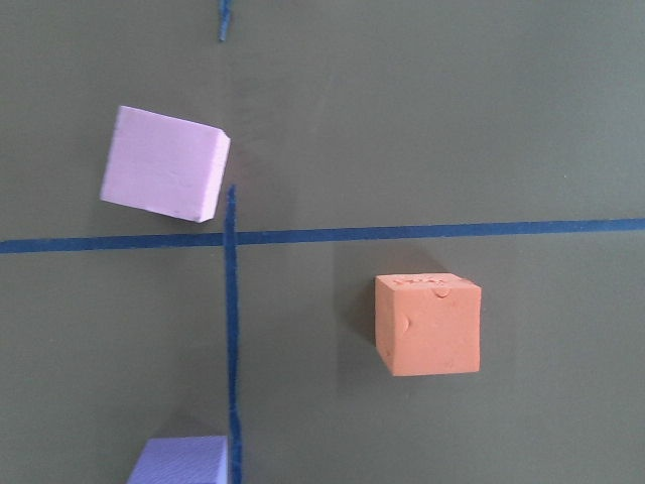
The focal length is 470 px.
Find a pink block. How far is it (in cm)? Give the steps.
Pixel: (166, 161)
Opposite edges: (154, 212), (176, 119)
Size in pixels = √((176 − 154)² + (212 − 119)²) = 96 px
Real size ≈ 6.4 cm
Distance = focal length × real size ÷ size in pixels = 470 × 6.4 ÷ 96 = 31.3 cm
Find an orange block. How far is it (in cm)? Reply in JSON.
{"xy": [426, 312], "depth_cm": 32.1}
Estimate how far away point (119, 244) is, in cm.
37.9
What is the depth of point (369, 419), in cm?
40.9
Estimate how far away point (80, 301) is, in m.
0.381
